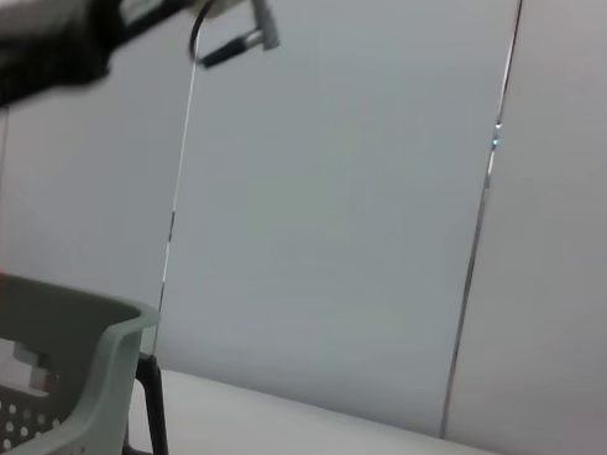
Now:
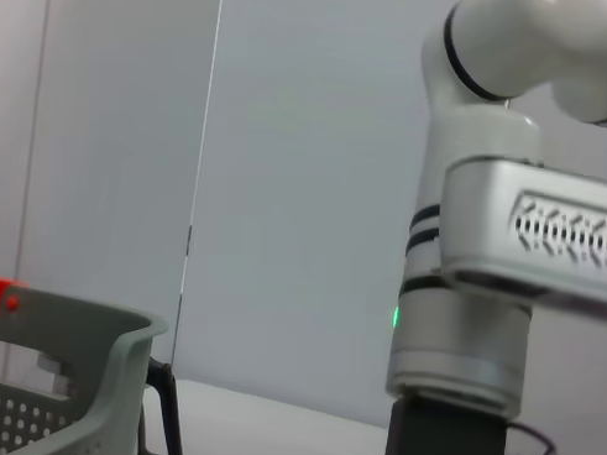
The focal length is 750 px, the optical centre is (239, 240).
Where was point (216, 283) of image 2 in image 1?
[202, 270]
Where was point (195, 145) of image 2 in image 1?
[181, 125]
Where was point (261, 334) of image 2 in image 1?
[248, 323]
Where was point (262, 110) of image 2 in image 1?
[251, 90]
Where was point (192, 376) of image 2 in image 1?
[177, 366]
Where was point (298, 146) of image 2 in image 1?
[288, 128]
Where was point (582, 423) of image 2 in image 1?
[578, 415]
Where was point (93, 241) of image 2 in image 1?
[73, 225]
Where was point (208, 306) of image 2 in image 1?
[192, 293]
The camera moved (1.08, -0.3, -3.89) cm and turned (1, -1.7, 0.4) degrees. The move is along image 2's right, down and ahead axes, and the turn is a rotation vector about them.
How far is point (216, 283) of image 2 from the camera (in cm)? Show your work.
In image 1: (202, 270)
Lens distortion: small
Corrected for the turn = (202, 270) rotated by (-1, 1.7, -0.4) degrees = (225, 283)
Parallax in x = 225 - 216 = 9 px, too small to triangulate
Depth ≈ 104.1 cm
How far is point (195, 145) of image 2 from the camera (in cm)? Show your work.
In image 1: (181, 125)
Lens distortion: small
Corrected for the turn = (181, 125) rotated by (-1, 1.7, -0.4) degrees = (203, 139)
Parallax in x = 203 - 195 = 8 px, too small to triangulate
Depth ≈ 101.8 cm
